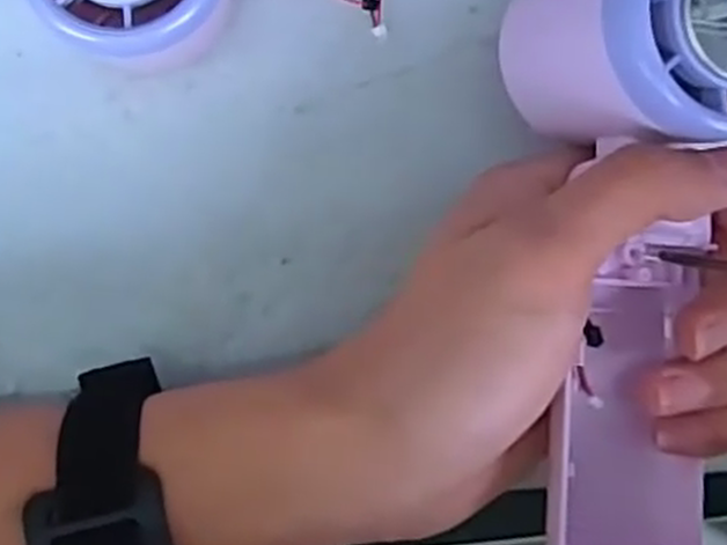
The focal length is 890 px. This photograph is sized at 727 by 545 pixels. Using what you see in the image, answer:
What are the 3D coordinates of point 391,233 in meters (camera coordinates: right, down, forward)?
(0.008, -0.013, 0.275)

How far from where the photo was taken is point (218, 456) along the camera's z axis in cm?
22.5

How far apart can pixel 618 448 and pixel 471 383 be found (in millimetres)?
66

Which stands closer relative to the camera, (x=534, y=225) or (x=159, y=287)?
(x=534, y=225)

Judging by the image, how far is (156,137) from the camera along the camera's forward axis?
0.861 ft

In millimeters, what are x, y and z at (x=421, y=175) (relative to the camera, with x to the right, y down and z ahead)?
(17, -30, 274)

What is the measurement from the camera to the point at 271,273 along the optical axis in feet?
0.893

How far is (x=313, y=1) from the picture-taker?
0.261 m

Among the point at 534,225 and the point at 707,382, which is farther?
the point at 707,382

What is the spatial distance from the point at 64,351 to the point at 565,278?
0.146 m

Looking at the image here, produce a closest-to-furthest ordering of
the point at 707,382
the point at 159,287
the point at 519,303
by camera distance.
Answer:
the point at 519,303 → the point at 707,382 → the point at 159,287

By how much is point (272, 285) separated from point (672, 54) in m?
0.127

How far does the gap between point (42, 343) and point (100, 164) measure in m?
0.056

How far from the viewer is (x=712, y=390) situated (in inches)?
9.58

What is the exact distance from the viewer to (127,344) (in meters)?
0.266

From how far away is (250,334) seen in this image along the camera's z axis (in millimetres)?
272

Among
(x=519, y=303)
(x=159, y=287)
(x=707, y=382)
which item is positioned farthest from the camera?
(x=159, y=287)

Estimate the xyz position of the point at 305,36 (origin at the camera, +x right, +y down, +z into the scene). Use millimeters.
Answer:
(-18, -72, 264)

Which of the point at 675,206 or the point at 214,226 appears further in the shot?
the point at 214,226

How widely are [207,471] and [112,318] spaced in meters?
0.065

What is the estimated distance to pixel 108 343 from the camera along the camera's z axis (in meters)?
0.265

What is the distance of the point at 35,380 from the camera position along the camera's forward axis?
0.877ft

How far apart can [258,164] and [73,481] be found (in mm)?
104
